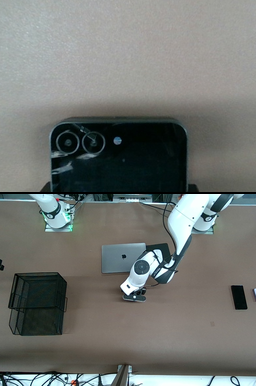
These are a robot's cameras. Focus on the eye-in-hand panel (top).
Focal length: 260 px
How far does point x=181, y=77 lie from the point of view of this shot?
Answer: 15 centimetres
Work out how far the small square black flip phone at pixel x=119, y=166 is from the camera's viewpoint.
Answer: 13 centimetres
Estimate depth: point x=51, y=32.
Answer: 14 centimetres
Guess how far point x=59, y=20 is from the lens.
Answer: 14 centimetres
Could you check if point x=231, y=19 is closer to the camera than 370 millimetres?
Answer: yep
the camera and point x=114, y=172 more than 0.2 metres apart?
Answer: nope
